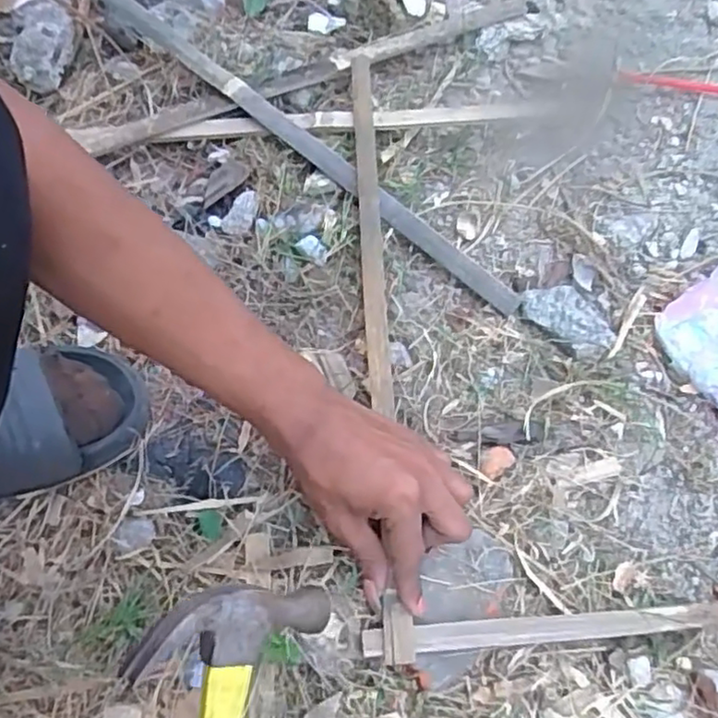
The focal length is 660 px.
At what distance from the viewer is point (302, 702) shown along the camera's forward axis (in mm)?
409

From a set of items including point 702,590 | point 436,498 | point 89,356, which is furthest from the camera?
point 89,356

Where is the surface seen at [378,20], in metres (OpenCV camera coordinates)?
(0.019, -0.330, 0.642)

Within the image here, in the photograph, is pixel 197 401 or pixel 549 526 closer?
pixel 549 526

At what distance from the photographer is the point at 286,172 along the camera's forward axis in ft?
1.856

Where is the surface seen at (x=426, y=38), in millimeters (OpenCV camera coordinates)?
(65, -307, 628)

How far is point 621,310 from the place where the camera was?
1.714ft

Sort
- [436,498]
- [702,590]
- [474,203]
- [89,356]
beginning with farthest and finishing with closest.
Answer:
[474,203]
[89,356]
[702,590]
[436,498]

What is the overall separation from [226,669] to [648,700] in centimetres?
27.1

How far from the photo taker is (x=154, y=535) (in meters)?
0.456

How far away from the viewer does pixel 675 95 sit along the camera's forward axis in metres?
0.605

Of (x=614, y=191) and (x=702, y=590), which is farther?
(x=614, y=191)

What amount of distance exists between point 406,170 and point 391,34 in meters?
0.156

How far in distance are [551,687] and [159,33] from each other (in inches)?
24.98

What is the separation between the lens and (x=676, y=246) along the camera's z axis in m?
0.552

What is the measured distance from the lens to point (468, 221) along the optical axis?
0.555 m

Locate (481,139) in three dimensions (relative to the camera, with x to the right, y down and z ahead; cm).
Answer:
(11.0, -19.8, 59.3)

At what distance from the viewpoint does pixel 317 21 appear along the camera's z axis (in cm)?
63.8

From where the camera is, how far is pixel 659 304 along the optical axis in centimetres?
52.8

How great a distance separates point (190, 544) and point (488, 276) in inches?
12.08

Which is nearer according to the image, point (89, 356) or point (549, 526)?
point (549, 526)

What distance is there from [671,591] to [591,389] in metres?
0.148
